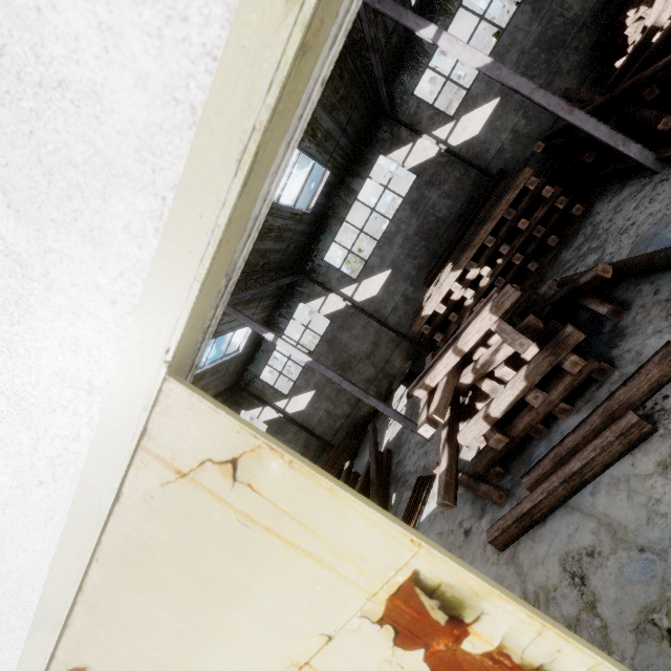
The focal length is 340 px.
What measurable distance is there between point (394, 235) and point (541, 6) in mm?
9573

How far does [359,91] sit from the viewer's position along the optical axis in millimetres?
12508

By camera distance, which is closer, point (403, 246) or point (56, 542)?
point (56, 542)

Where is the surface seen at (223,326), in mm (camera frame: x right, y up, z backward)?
(-4782, 382, -14367)

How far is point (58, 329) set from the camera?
833mm

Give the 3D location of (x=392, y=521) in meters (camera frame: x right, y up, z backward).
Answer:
(0.12, -0.40, -0.73)

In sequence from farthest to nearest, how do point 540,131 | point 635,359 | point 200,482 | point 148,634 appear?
1. point 540,131
2. point 635,359
3. point 148,634
4. point 200,482

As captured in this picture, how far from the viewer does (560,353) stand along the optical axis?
505cm

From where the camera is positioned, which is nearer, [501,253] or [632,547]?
[632,547]

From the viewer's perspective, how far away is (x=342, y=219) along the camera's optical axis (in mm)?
16250

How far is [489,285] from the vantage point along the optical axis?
32.5ft

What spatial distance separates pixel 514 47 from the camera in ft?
42.7

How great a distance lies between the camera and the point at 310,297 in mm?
17719

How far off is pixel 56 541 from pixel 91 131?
1.23 metres

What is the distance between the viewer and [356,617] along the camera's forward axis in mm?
833

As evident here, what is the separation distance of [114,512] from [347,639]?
2.32 ft

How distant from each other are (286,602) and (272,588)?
0.17 ft

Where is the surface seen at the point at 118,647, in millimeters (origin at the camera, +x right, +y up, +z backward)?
(-722, -1040, -1119)

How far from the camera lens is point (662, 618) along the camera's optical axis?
289cm

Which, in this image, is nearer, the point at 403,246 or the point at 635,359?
the point at 635,359

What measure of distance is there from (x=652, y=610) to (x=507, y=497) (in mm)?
2486

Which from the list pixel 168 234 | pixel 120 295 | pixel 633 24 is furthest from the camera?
pixel 633 24

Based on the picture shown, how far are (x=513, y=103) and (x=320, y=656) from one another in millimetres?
17748
